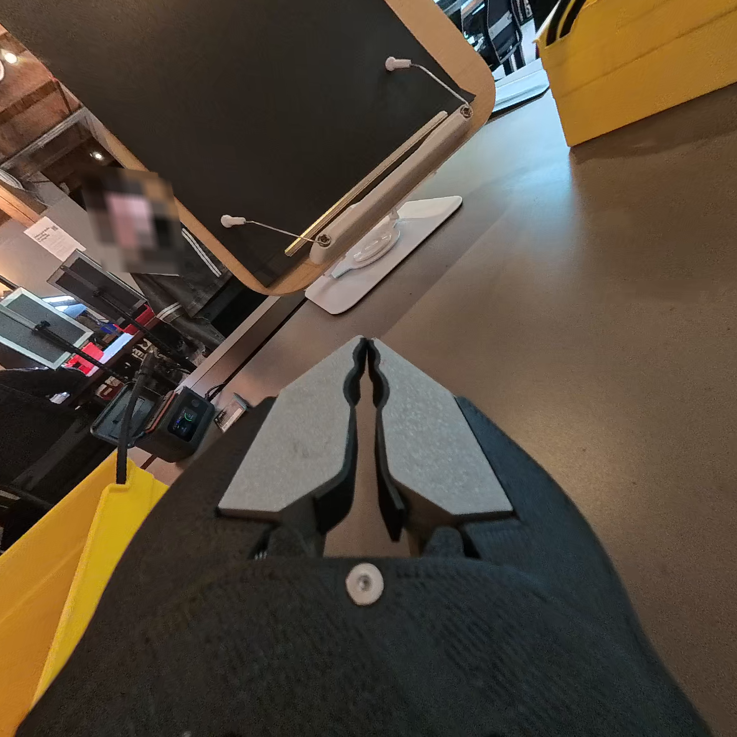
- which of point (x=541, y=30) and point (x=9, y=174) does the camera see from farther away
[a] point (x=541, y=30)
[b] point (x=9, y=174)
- b
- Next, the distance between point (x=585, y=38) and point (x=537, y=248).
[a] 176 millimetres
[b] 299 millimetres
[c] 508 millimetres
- a
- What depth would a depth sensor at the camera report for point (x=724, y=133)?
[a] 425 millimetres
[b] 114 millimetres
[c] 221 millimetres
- c
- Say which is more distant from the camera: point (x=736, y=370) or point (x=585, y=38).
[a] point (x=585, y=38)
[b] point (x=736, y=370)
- a
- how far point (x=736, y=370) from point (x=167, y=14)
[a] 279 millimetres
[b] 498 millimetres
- b
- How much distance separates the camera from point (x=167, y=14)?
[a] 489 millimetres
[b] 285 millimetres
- b
